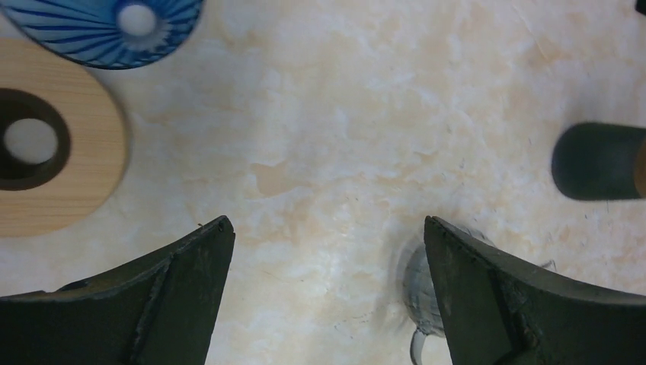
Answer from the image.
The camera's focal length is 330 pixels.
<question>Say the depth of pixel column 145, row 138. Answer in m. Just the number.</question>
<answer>0.242</answer>
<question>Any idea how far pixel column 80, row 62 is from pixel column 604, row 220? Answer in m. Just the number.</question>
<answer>0.536</answer>
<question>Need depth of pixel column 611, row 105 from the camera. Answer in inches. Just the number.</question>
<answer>15.2</answer>
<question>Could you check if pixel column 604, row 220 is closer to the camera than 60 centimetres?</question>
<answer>Yep.</answer>
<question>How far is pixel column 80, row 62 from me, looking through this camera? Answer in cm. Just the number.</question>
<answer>16.3</answer>
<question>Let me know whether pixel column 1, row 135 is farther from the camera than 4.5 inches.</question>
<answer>Yep.</answer>
